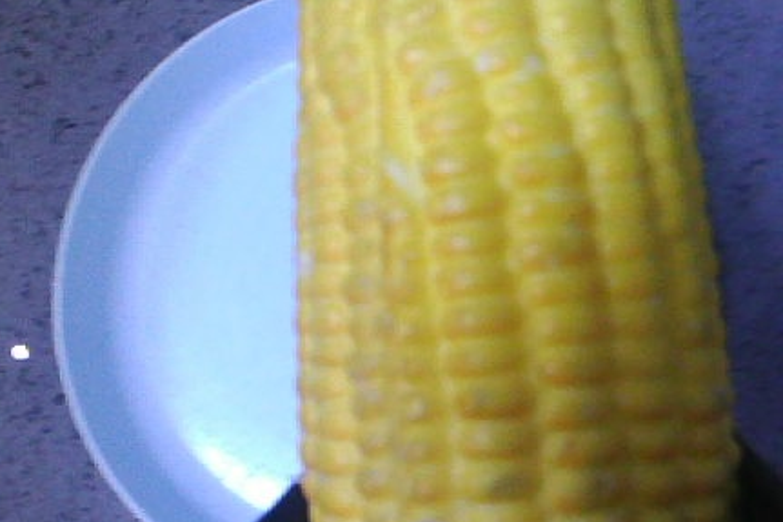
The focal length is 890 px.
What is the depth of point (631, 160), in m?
0.083
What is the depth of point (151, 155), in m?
0.283
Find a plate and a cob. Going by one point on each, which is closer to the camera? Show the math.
Plate: at (173, 299), depth ≈ 27.7 cm
Cob: at (520, 448), depth ≈ 7.7 cm
Depths: 7.7 < 27.7
Answer: cob
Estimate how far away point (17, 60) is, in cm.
30.8
